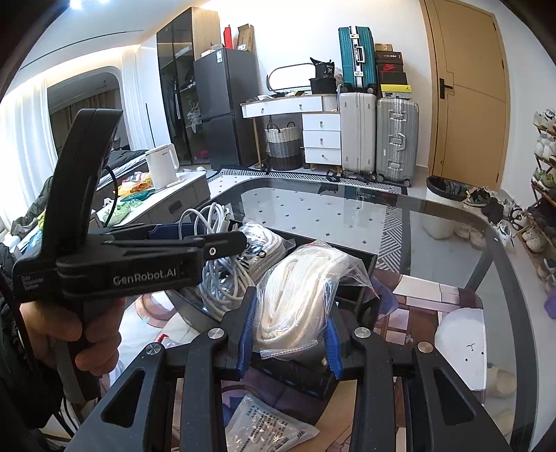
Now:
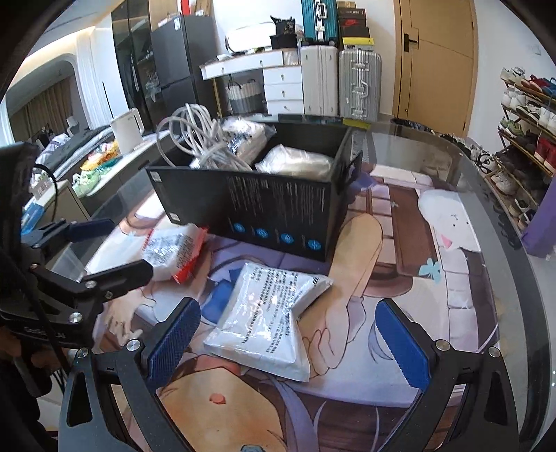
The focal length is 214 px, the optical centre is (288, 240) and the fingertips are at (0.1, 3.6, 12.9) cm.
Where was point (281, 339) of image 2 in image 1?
out of view
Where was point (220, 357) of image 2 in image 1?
out of view
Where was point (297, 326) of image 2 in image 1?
out of view
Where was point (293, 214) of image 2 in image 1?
[294, 376]
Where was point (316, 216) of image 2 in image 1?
[314, 384]
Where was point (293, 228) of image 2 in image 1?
[294, 380]
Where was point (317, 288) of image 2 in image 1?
[300, 439]
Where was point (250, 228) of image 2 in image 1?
[256, 364]
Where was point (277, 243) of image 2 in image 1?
[280, 380]
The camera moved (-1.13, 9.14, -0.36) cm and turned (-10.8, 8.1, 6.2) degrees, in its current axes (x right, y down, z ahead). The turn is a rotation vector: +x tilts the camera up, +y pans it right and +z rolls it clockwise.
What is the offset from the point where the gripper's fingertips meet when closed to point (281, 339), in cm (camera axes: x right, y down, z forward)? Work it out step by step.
Match in image 1: out of view, so can't triangulate
Estimated depth ≈ 11.5 cm
Right of the camera ≈ -0.4 cm
Down from the camera ≈ 5.7 cm
From the fingertips = (right, down, depth) - fingertips = (-0.4, 5.7, 11.5) - (0.1, 3.6, 12.9) = (-0.5, 2.1, -1.4) cm
If I closed now, would that point be between the fingertips? maybe
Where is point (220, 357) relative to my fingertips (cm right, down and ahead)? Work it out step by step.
Match in image 1: out of view, so can't triangulate
Estimated depth ≈ 12.1 cm
Right of the camera ≈ -4.5 cm
Down from the camera ≈ 7.7 cm
From the fingertips = (right, down, depth) - fingertips = (-4.5, 7.7, 12.1) - (0.1, 3.6, 12.9) = (-4.6, 4.1, -0.8) cm
If I closed now, would that point be between the fingertips? no
